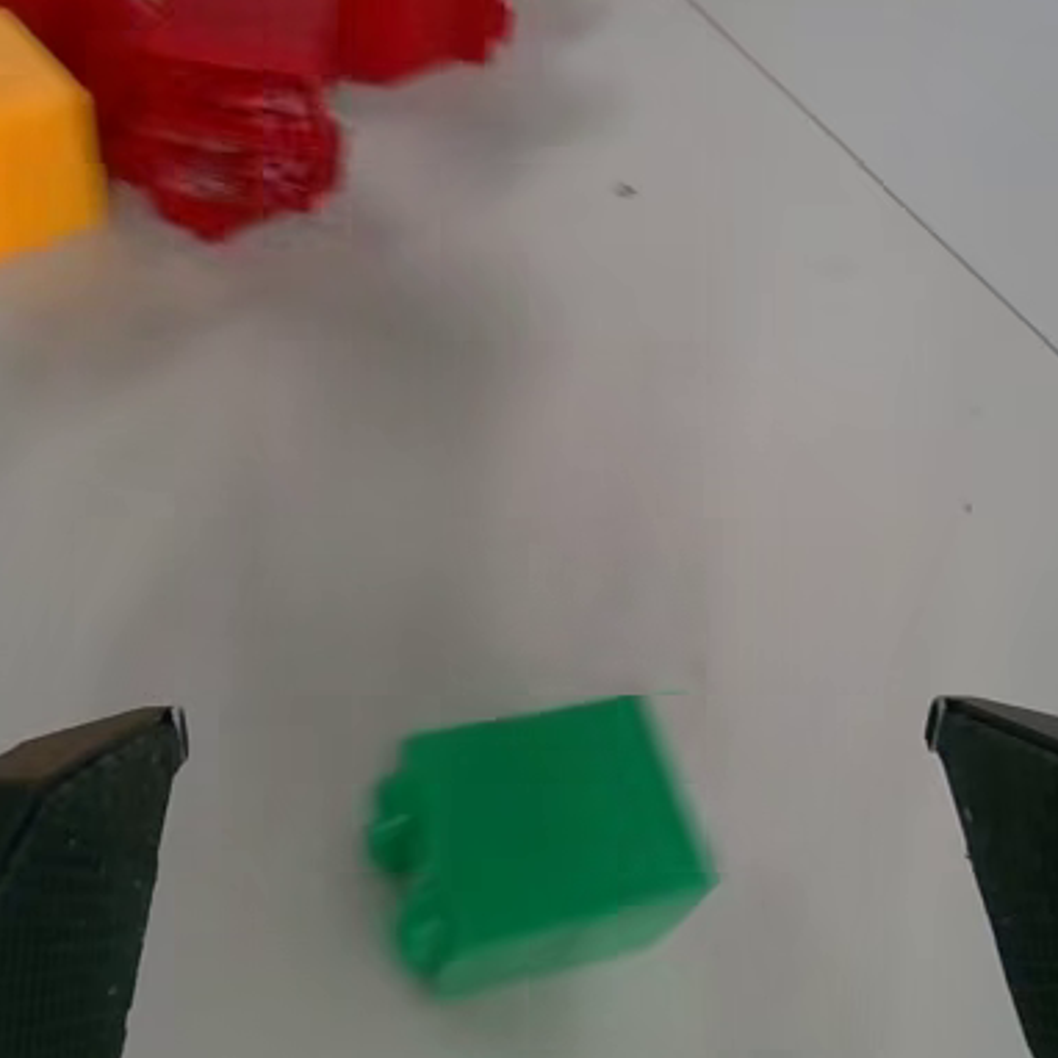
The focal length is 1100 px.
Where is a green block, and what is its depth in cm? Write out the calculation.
Pixel: (538, 846)
Edge pixels: (506, 720), (567, 968)
Apparent span = √((567 − 506)² + (968 − 720)²) = 255 px
Physical span ≈ 3.7 cm
Distance = focal length × physical span ÷ apparent span = 1100 × 3.7 ÷ 255 = 16.0 cm
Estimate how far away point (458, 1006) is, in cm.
16.0
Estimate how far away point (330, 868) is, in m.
0.166
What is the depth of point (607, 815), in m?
0.150
